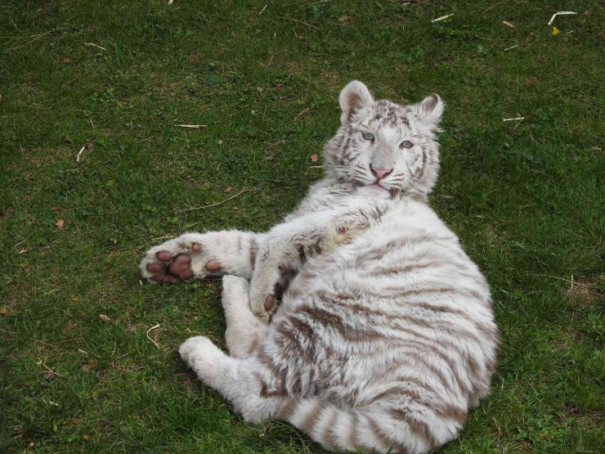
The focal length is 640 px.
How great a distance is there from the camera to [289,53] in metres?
6.33

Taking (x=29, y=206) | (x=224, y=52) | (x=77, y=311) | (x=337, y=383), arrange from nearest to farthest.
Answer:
(x=337, y=383) < (x=77, y=311) < (x=29, y=206) < (x=224, y=52)

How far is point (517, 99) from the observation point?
601 cm

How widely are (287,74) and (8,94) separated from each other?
2481 millimetres

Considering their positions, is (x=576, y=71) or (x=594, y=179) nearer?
(x=594, y=179)

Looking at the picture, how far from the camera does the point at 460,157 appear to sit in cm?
547

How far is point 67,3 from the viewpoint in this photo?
6.48 m

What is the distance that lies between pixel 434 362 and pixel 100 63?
14.3ft

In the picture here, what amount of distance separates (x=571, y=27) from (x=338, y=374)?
5.12 metres

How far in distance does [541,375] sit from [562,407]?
224 millimetres

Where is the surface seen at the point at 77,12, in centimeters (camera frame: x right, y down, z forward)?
(-224, -213, 636)

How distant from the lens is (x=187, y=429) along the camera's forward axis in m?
3.40

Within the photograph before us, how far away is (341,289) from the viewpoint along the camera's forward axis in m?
3.64

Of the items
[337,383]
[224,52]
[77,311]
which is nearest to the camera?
[337,383]

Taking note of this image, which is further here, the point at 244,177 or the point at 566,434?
the point at 244,177

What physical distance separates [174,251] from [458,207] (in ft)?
7.56

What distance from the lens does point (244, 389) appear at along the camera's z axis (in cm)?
344

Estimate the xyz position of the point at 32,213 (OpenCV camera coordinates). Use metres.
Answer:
(-1.95, -0.09, 4.62)

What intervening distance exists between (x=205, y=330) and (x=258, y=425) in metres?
0.80

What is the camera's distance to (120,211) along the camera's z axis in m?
4.70

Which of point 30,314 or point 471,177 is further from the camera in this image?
point 471,177

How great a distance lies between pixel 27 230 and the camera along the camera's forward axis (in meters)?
4.47

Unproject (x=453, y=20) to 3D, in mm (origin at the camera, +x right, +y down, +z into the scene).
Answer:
(1581, -2168, 6719)
